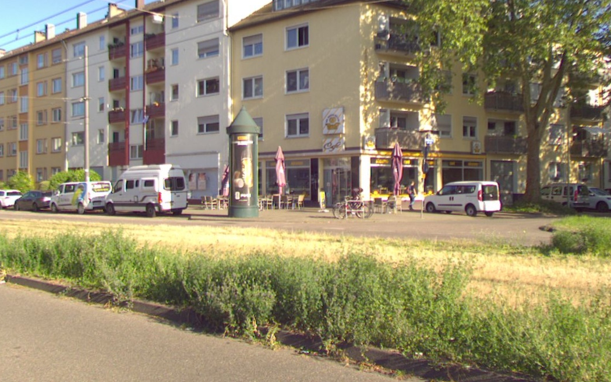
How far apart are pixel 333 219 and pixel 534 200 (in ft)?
48.5

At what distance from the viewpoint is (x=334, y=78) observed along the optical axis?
3589 centimetres

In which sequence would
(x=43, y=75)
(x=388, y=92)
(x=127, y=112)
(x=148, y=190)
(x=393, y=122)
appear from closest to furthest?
(x=148, y=190), (x=388, y=92), (x=393, y=122), (x=127, y=112), (x=43, y=75)

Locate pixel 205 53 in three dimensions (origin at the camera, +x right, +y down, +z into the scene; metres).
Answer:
(-7.44, -9.89, 42.50)

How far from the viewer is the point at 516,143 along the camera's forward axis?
135 ft

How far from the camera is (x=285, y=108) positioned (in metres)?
38.2

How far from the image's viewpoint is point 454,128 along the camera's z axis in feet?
128

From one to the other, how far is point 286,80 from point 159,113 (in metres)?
12.8

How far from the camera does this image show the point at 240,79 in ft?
134

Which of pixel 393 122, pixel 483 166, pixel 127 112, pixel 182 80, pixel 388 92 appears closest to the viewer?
pixel 388 92

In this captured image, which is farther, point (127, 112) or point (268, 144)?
point (127, 112)

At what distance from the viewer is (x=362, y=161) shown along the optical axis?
1370 inches

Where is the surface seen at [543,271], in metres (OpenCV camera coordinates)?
(3.48, 1.14, 8.77)

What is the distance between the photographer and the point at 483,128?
40613 millimetres

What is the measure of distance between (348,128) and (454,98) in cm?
859

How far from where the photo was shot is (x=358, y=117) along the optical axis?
34.8 metres

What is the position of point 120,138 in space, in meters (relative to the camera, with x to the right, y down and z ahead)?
(-16.63, -4.57, 51.45)

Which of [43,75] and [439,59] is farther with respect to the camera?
[43,75]

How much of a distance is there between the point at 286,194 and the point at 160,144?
42.9ft

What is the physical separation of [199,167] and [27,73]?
95.8ft

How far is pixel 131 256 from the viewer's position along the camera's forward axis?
25.3 feet

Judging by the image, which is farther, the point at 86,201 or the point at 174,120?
the point at 174,120

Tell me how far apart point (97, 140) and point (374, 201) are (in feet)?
93.5
